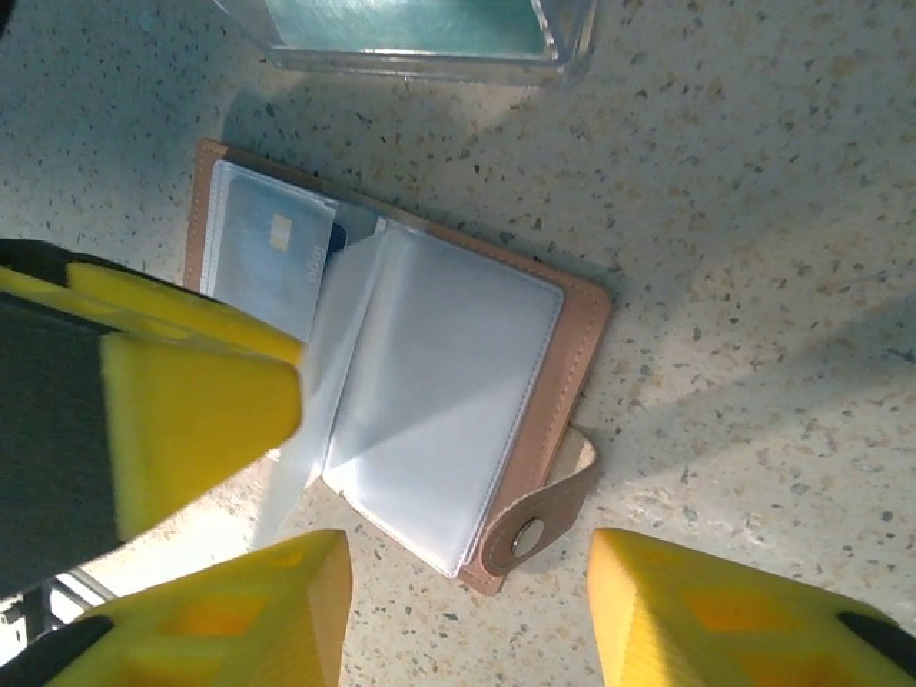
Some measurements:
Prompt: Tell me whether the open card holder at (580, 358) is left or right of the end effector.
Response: Right, no doubt.

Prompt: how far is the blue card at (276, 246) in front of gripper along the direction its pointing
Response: I'd say 0.110 m.

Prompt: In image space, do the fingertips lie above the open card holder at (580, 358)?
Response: No.

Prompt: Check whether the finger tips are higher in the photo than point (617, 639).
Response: Yes.

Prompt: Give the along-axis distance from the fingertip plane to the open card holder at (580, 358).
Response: It's 0.069 m.

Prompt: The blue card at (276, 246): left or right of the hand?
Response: Left for the blue card at (276, 246).

